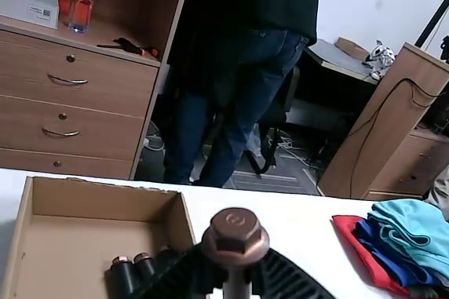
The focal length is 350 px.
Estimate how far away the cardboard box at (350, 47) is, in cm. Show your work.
Real span ≈ 23.4 cm
Edge pixels: (337, 40), (366, 57)
Span in the image = √((366 - 337)² + (57 - 40)²) = 34 px
Distance from the camera = focal length · real span / span in the image = 350 · 23.4 / 34 = 240.9 cm
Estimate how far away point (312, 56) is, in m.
2.090
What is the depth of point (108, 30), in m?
1.128
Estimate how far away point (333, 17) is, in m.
2.391
